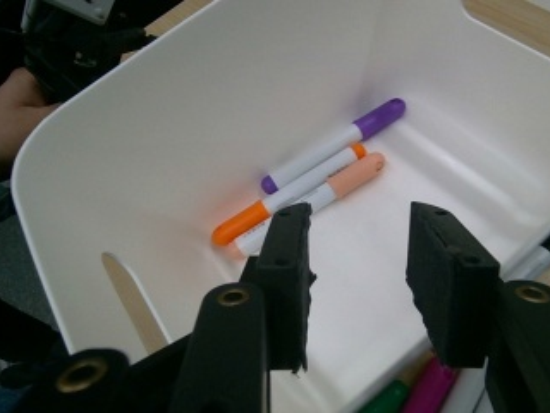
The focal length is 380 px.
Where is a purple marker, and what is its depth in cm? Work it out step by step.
Location: (375, 121)
Edges: (263, 189), (404, 104)
Apparent size = √((404 − 263)² + (189 − 104)²) = 165 px
Actual size ≈ 13.1 cm
Distance from the camera = focal length × actual size ÷ apparent size = 380 × 13.1 ÷ 165 = 30.2 cm
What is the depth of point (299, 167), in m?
0.287
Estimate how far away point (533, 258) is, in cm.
23.1
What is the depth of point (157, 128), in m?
0.206
